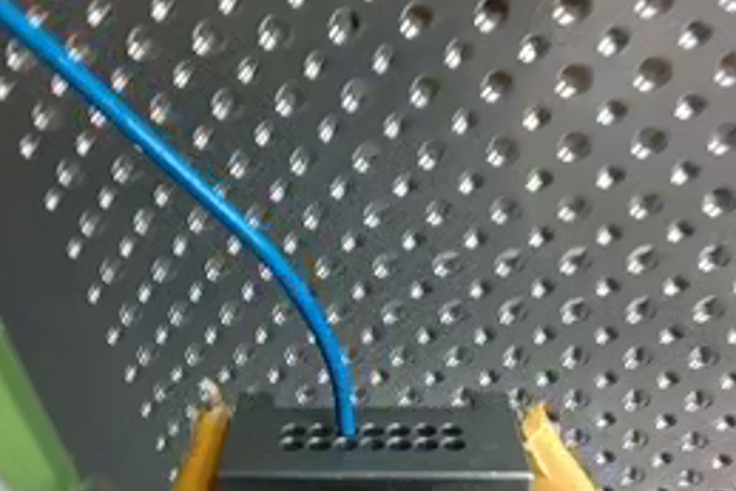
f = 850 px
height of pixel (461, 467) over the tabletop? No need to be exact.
around 15 cm
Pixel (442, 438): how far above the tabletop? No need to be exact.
around 14 cm
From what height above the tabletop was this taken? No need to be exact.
around 23 cm
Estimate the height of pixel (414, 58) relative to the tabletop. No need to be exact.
around 0 cm
